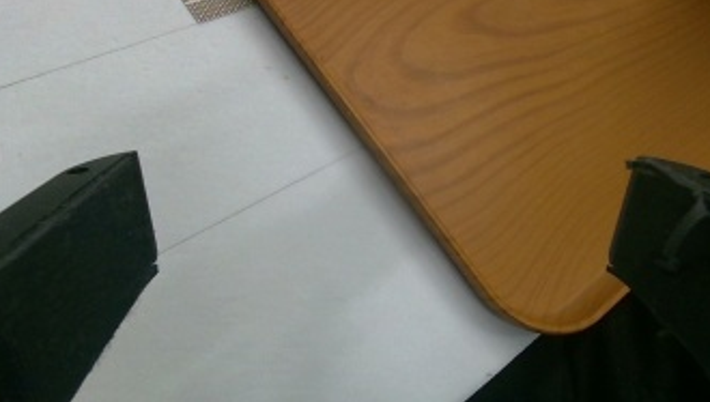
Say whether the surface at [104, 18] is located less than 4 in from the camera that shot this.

no

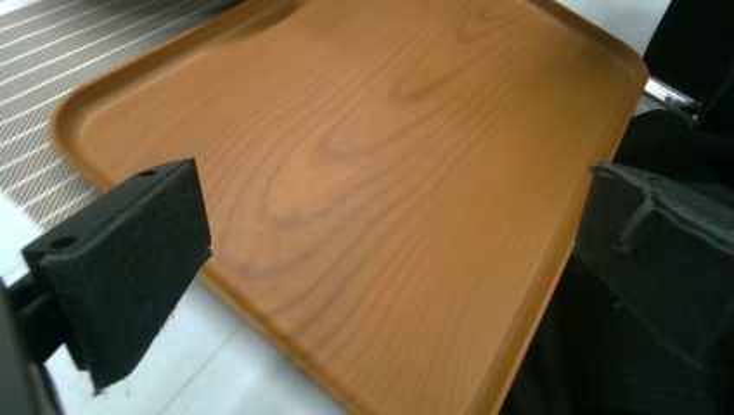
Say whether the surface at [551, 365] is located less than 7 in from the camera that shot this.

no

